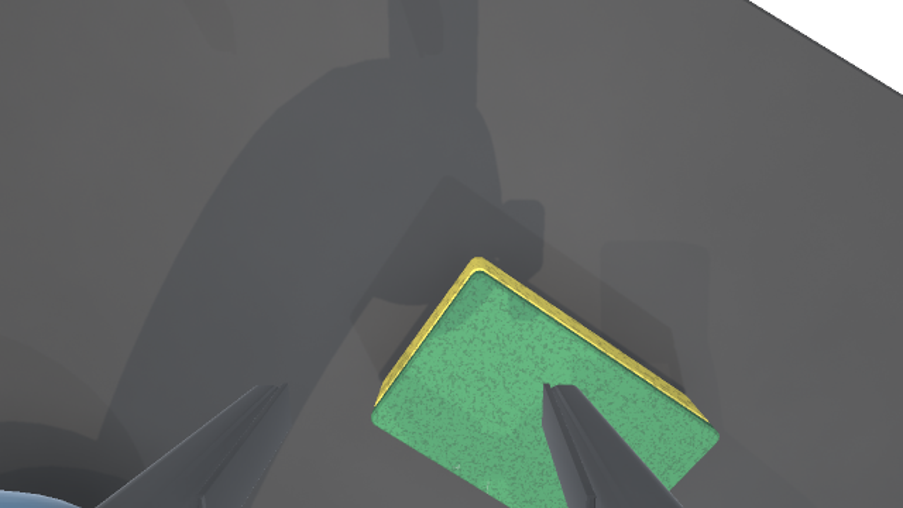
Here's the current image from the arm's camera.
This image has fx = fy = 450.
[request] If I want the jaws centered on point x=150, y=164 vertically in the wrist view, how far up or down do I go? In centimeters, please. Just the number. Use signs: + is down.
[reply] -5.5
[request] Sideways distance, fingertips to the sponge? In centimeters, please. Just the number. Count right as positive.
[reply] 2.4
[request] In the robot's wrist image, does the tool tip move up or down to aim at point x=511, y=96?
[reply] up
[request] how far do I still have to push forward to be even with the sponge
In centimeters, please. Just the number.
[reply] 5.1
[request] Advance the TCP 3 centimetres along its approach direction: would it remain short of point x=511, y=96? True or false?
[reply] True
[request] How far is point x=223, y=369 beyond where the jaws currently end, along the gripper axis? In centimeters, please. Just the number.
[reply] 8.1
